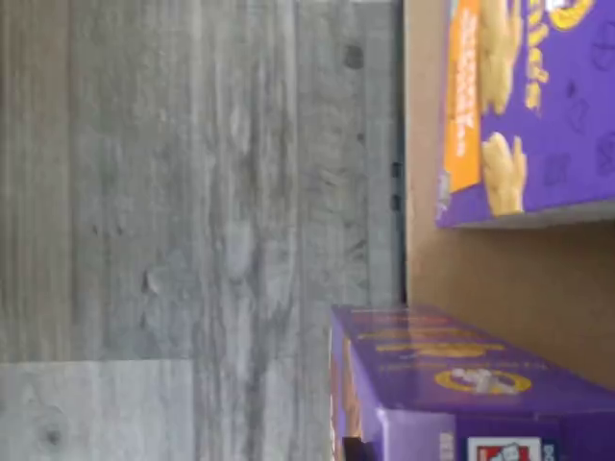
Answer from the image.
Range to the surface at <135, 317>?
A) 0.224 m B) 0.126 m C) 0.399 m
C
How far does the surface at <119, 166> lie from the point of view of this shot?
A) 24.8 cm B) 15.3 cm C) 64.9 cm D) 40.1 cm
D
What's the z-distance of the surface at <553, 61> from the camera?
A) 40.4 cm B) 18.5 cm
B
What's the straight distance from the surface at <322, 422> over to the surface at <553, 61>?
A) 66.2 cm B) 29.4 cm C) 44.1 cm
B
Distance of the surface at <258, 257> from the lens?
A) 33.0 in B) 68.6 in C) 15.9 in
C
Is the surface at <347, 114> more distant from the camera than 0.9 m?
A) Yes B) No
B
